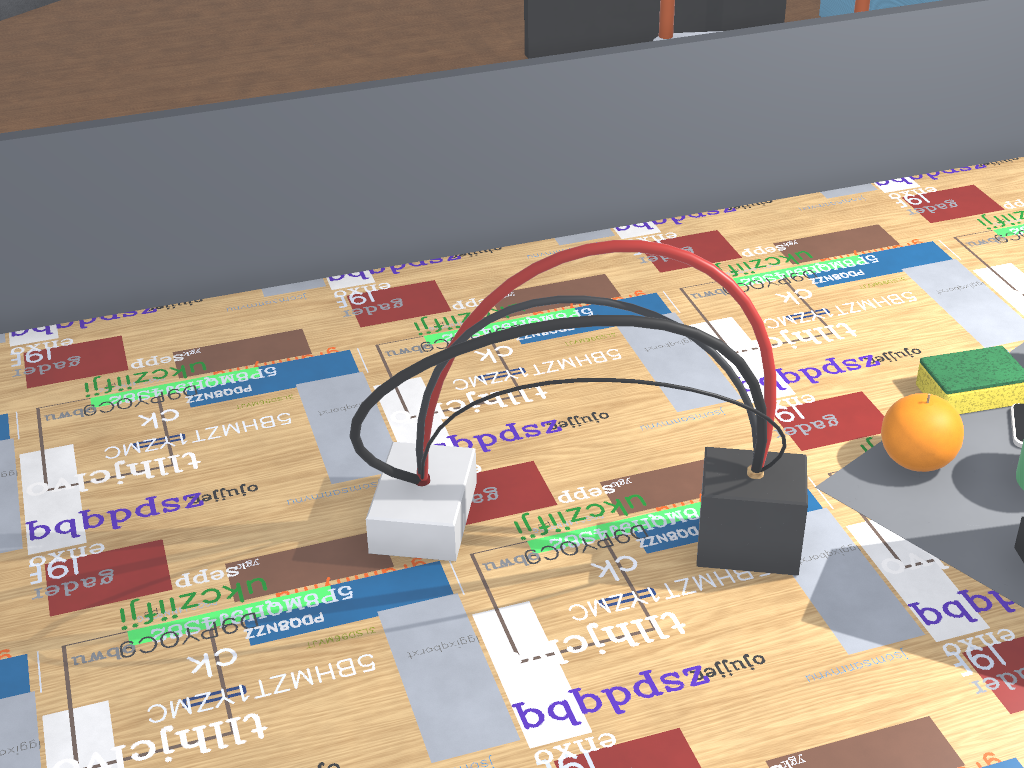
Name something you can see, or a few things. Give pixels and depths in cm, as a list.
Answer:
- sponge (973, 379): 158.8 cm

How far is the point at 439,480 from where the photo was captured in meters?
1.443

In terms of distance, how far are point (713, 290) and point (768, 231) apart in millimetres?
168

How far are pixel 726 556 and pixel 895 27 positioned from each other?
85.6 cm

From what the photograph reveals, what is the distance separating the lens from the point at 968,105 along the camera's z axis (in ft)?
6.604

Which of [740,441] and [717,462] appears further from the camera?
[740,441]

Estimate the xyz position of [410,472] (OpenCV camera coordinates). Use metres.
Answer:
(-0.098, 0.085, 1.429)

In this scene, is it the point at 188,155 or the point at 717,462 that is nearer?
the point at 717,462

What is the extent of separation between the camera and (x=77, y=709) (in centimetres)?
127.0

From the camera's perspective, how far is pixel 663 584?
4.552 ft

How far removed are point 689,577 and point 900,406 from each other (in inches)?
11.55

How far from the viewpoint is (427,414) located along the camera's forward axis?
4.541ft

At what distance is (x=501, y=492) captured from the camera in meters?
1.501

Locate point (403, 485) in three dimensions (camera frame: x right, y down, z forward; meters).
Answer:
(-0.105, 0.098, 1.437)

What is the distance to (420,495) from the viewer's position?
4.673ft

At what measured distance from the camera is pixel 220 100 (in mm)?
3754

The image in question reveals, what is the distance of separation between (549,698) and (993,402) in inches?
25.00

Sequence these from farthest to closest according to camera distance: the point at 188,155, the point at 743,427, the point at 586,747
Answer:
the point at 188,155 → the point at 743,427 → the point at 586,747
